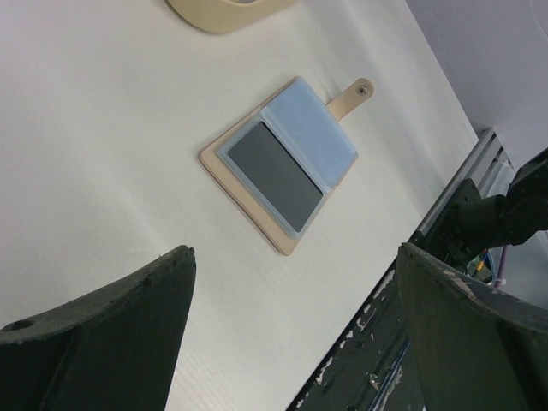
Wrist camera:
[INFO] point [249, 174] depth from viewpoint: 28.9cm.
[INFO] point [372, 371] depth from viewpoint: 31.7cm.
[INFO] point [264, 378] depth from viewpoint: 25.7cm.
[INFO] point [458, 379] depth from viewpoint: 8.8cm.
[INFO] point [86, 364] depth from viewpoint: 7.5cm.
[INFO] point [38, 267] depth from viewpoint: 20.1cm.
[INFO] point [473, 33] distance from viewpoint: 61.0cm.
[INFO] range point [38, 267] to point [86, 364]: 15.2cm.
